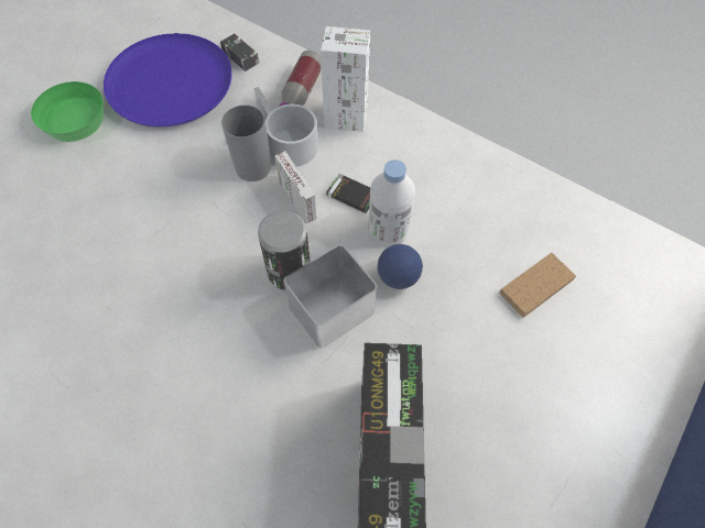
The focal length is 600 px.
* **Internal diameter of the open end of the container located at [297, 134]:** 7.6 cm
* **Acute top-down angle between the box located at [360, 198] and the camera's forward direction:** 62°
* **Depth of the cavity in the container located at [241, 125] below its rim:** 10.4 cm
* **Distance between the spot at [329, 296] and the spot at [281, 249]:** 13.4 cm
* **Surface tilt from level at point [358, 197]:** 0°
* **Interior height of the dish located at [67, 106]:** 2.9 cm
